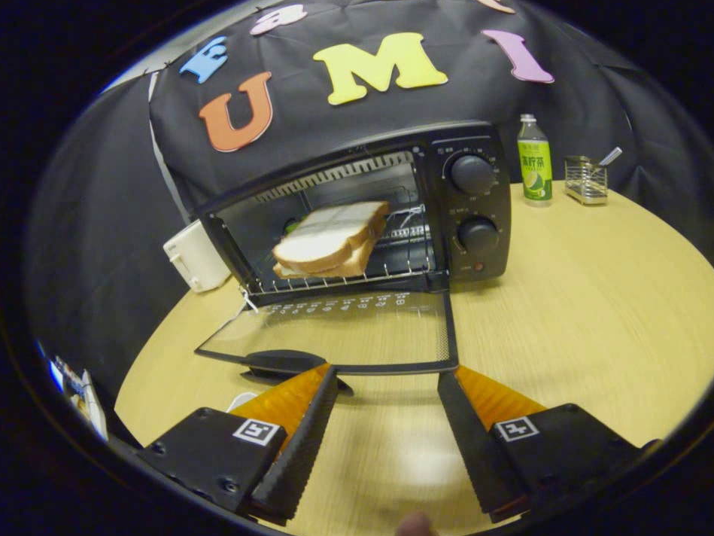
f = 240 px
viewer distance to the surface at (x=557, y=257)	23.2 cm.
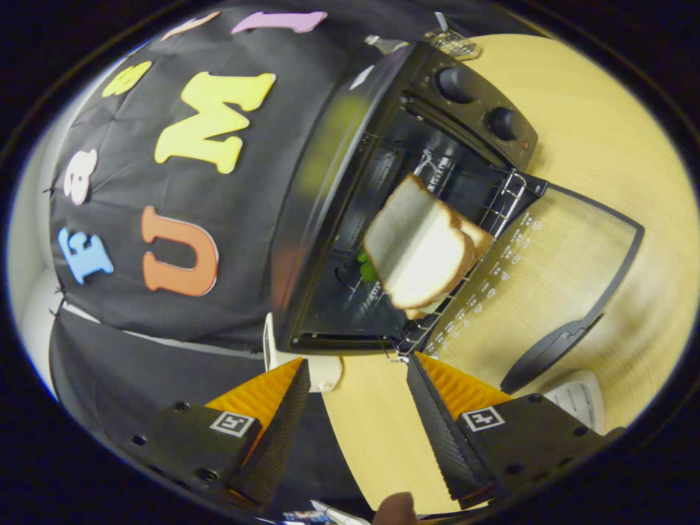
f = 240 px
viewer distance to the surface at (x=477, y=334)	21.4 cm.
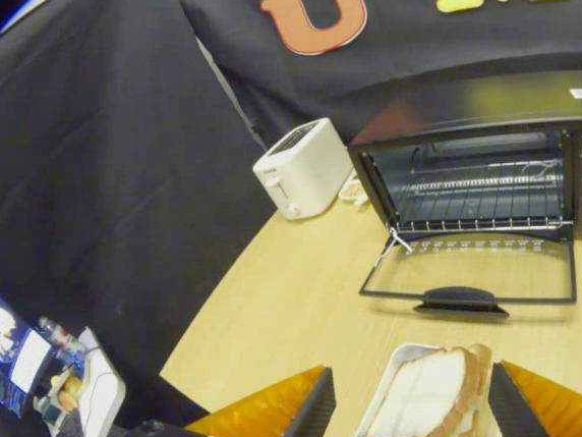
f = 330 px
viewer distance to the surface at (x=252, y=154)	111.7 cm.
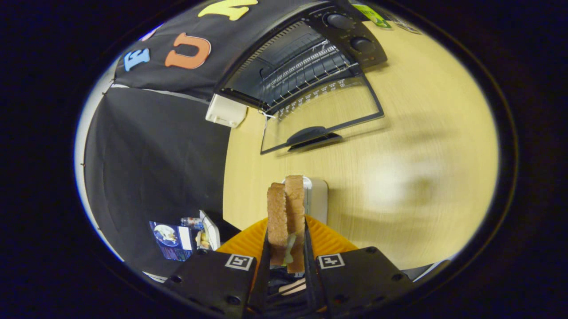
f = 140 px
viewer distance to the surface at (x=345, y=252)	6.2 cm.
